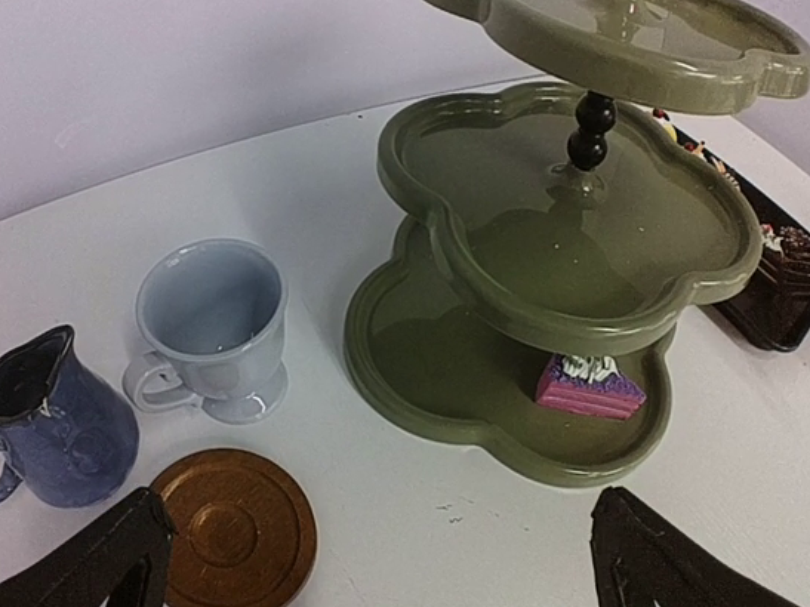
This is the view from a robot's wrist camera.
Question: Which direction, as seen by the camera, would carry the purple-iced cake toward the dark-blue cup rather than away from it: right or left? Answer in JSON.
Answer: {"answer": "left"}

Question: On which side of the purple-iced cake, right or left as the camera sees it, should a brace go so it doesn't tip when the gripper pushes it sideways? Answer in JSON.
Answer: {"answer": "right"}

